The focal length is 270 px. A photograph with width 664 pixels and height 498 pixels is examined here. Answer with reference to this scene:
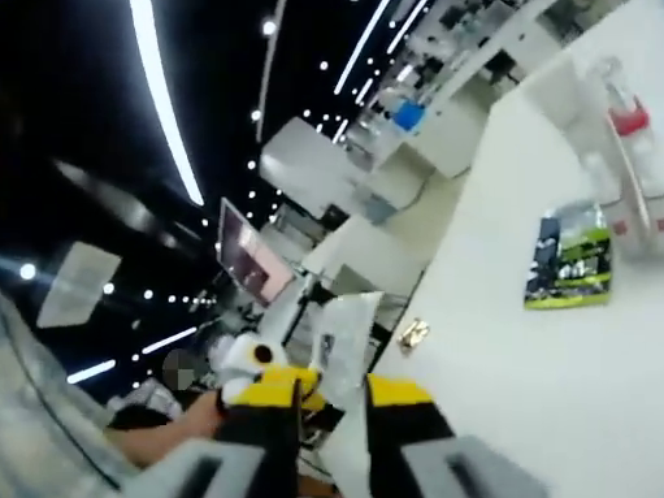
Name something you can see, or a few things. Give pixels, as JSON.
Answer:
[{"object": "packet", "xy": [573, 259]}, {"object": "table", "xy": [567, 402]}]

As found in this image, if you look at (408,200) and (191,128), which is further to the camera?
(408,200)

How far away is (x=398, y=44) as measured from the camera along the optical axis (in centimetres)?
456.3

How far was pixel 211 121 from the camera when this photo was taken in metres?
3.009

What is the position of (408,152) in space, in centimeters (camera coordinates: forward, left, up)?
(358.0, -108.0, 136.7)

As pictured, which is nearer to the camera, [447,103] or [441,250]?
[441,250]

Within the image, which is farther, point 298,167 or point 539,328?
point 298,167

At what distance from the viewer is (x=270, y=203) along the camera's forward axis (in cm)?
541.9

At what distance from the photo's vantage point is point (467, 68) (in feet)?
6.683

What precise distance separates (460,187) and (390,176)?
46.77 inches

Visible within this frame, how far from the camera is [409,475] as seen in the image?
0.152ft

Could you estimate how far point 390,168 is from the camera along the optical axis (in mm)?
3505

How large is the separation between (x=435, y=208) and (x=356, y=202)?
5.880 feet

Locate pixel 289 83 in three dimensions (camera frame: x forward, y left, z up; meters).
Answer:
(3.884, 0.711, 2.746)

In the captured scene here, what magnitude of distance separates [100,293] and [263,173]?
3.576 meters

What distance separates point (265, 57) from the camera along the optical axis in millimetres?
2644

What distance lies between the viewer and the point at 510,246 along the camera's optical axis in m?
0.342

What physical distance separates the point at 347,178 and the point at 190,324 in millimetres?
4194
